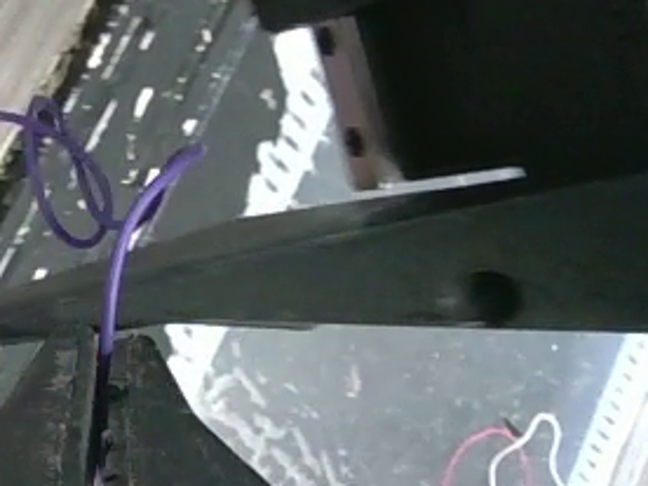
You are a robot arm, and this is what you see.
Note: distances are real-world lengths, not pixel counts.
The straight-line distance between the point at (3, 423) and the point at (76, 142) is 29.9 centimeters.
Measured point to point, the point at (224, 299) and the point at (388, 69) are 6.4 centimeters apart.
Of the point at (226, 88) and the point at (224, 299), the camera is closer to the point at (224, 299).
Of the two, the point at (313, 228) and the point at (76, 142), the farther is the point at (76, 142).
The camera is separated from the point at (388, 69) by 18.9 centimeters.
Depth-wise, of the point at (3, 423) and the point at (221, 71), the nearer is the point at (3, 423).
